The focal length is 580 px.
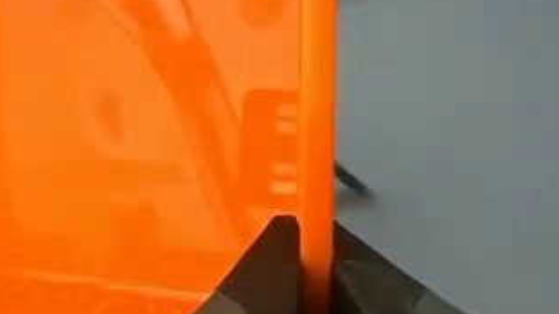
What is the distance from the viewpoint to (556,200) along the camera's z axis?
0.367 meters

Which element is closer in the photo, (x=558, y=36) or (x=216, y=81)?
(x=216, y=81)

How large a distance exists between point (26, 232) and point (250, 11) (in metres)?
0.118

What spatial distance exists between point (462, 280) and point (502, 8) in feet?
0.663

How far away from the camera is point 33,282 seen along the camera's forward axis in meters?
0.212

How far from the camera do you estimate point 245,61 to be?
0.182 metres

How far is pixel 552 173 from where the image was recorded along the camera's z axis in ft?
1.228

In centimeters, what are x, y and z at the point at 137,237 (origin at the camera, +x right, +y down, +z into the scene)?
(-5.0, 2.8, 20.3)

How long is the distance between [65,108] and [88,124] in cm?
1.1

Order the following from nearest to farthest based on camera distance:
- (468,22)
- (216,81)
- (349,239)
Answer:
(349,239) < (216,81) < (468,22)

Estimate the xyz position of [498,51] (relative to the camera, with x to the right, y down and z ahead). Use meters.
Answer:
(0.157, -0.076, 0.422)

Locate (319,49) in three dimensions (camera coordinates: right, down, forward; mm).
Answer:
(6, -15, 83)

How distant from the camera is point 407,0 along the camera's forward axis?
1.568ft

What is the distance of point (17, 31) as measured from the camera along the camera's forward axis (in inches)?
7.92

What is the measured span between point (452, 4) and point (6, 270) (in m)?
0.373

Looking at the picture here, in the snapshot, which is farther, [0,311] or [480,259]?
[480,259]

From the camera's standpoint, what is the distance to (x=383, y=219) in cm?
42.2

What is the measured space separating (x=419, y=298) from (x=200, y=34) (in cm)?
13.3

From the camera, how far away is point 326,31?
0.271 feet

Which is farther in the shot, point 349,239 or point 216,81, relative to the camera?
point 216,81

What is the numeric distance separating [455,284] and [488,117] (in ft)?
0.386

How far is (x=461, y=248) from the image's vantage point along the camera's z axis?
0.387 metres

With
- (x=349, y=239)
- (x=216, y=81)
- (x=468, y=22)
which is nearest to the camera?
(x=349, y=239)
